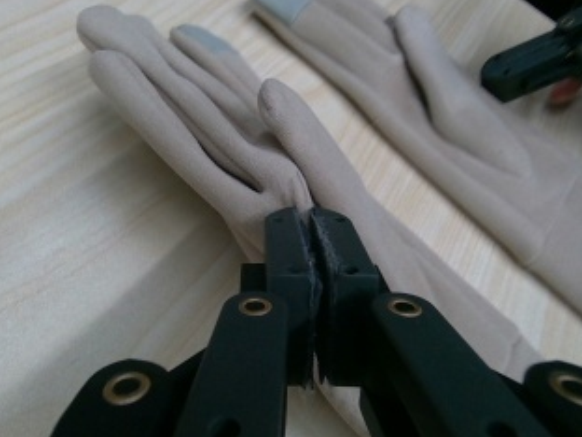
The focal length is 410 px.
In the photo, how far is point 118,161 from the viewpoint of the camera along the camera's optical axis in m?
0.142

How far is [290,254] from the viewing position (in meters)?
0.085

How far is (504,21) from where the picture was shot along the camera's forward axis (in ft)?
1.040

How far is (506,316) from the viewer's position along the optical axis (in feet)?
0.571

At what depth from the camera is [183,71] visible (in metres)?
0.147

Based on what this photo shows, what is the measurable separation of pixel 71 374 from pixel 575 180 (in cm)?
24.7

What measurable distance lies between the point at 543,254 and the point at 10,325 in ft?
0.695

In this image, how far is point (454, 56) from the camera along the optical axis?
0.868ft

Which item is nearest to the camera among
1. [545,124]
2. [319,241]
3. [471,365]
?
[471,365]

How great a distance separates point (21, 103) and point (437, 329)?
5.99 inches

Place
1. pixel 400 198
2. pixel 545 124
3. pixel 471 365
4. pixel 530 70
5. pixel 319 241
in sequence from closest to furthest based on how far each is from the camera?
pixel 471 365 < pixel 319 241 < pixel 400 198 < pixel 530 70 < pixel 545 124

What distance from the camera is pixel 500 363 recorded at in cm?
15.3

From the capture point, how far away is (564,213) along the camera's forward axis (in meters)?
0.207

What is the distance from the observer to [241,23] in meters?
0.203

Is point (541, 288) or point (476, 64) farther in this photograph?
point (476, 64)

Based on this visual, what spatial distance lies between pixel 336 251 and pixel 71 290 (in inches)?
3.24

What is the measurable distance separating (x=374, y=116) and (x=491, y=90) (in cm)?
7.6

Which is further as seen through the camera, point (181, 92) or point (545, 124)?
point (545, 124)

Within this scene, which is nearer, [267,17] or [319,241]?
[319,241]

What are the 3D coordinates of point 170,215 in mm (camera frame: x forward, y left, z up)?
(140, 43, 1)

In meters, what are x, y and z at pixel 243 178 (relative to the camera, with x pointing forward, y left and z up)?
(0.123, 0.015, 0.012)

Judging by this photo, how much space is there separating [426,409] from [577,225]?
0.651 feet

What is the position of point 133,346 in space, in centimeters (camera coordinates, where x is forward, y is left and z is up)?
(11.7, 4.7, -3.8)
